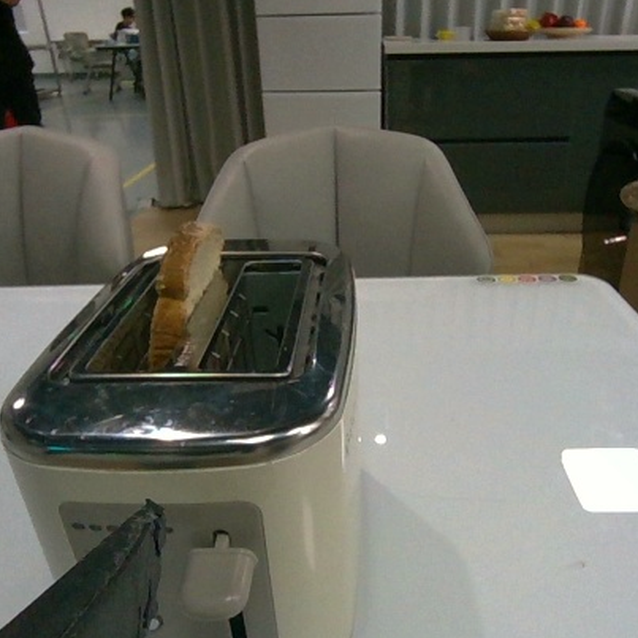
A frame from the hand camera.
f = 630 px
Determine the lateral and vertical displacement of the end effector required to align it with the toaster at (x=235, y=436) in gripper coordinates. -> Move the gripper 2 inches left and 3 inches down.
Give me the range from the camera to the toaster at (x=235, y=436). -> Somewhere near 10 inches.
